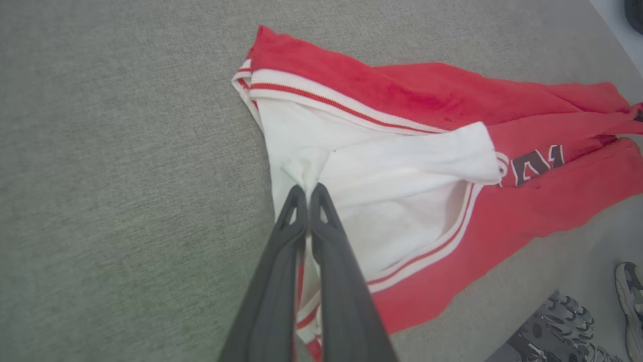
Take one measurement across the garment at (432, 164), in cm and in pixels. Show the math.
Physical span ≈ 20.1 cm
Endpoints: (406, 327), (449, 66)
Span in pixels = sqrt((449 - 406)^2 + (327 - 66)^2) = 265 px
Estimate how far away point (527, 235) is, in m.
0.194
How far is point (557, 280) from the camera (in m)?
0.227
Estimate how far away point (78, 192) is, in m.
0.124
